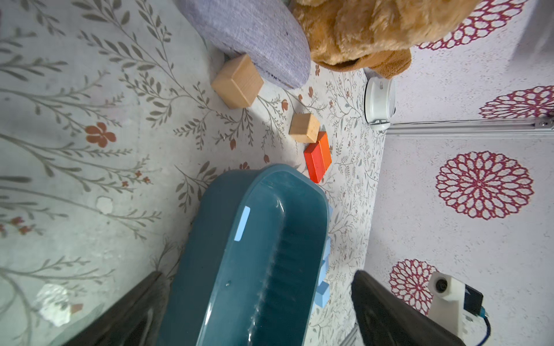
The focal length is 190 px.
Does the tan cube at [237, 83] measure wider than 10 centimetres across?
no
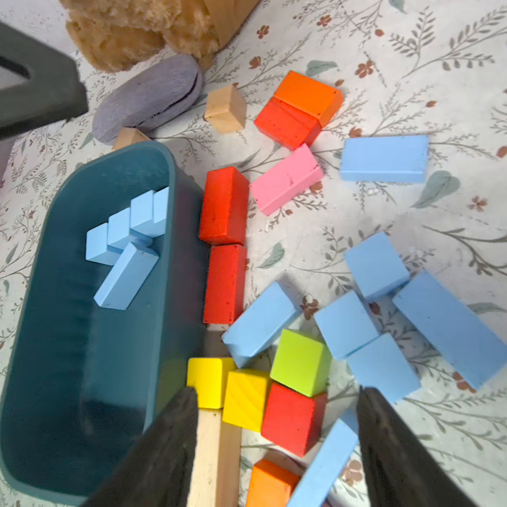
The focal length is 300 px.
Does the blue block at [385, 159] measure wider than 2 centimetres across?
yes
